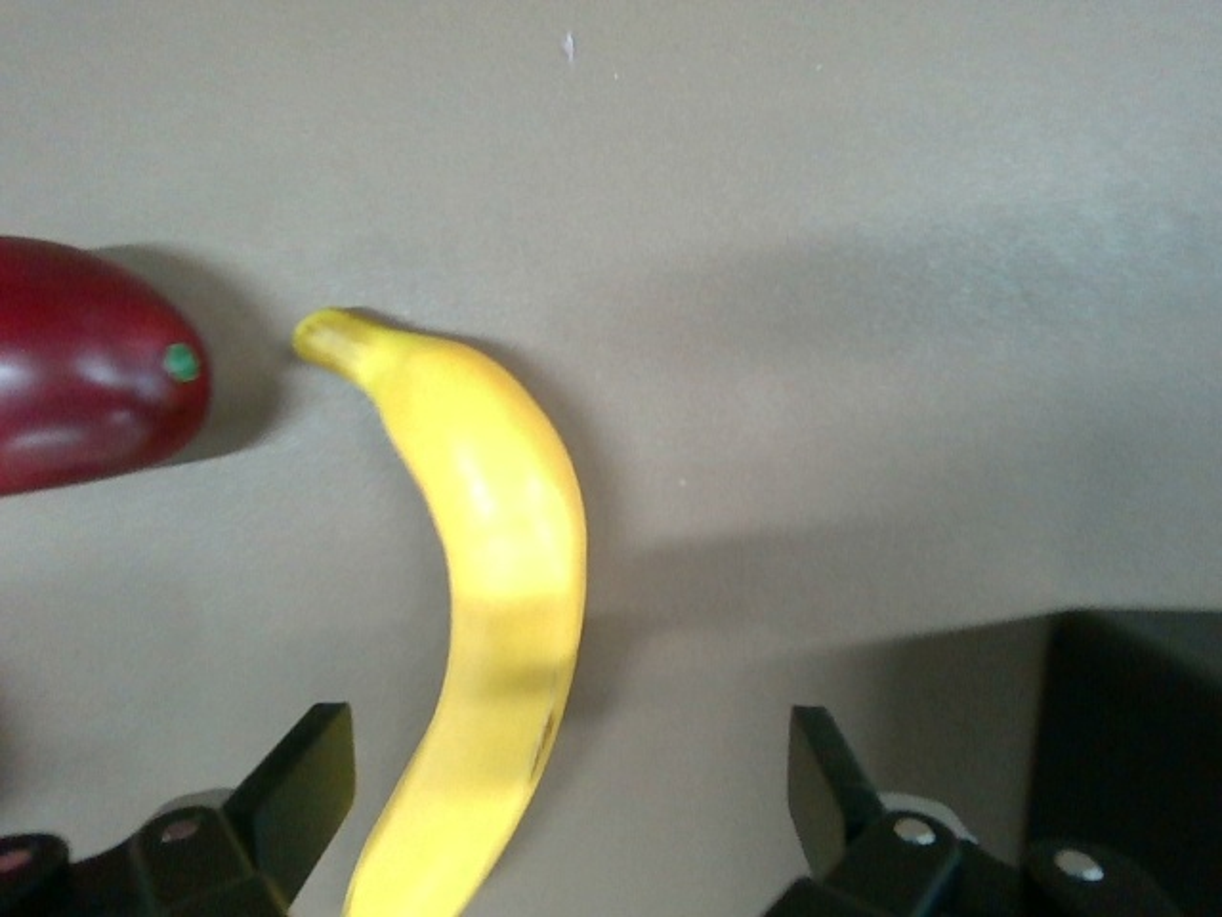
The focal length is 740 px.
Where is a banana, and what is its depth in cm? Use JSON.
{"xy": [485, 457], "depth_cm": 18.5}
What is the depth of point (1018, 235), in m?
0.204
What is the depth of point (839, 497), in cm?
21.9
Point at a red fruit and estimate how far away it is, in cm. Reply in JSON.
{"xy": [104, 367], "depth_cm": 17.1}
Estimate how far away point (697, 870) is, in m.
0.242
